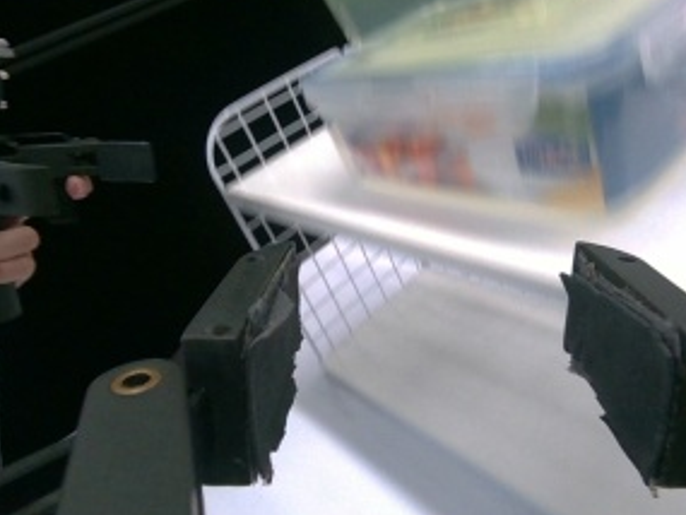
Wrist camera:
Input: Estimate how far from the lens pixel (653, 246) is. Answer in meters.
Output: Roughly 0.176 meters
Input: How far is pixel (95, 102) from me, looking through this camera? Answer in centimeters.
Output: Roughly 105.8 centimeters
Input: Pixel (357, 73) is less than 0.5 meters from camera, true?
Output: Yep
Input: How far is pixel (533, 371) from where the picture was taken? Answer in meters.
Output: Roughly 0.384 meters
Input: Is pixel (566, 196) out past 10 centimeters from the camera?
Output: Yep
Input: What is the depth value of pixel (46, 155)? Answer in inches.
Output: Roughly 12.8 inches
